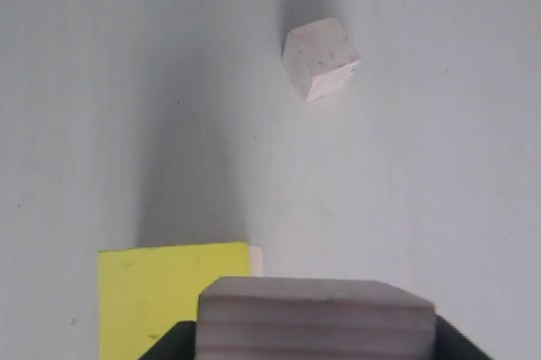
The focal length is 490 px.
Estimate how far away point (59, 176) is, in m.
0.34
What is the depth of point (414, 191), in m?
0.39
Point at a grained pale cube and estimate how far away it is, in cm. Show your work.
Position in the image: (320, 59)
Endpoints: (304, 26), (335, 89)
Span in pixels = sqrt((335 - 304)^2 + (89 - 26)^2) = 70 px
Physical span: about 5.2 cm
Depth = focal length * physical span / span in pixels = 490 * 5.2 / 70 = 36.4 cm
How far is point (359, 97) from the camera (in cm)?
39.9
